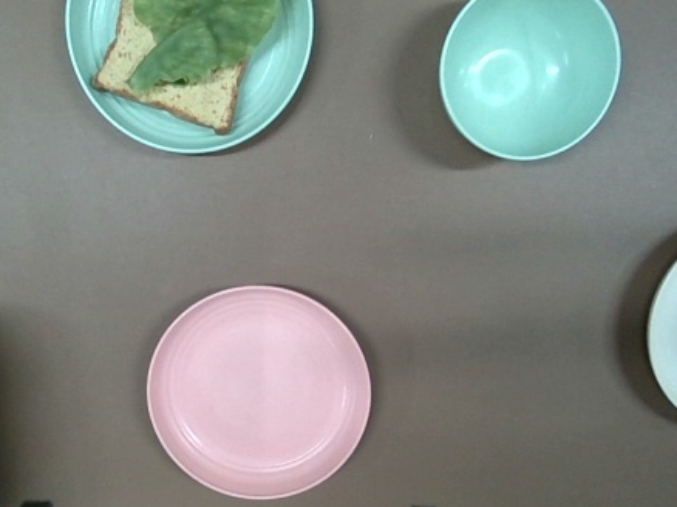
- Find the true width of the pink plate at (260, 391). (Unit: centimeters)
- 20.1 centimeters
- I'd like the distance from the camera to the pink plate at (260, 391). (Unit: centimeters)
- 55.2 centimeters
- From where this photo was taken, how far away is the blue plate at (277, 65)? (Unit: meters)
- 0.491 meters
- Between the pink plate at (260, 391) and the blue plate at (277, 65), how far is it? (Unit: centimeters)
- 28.3 centimeters
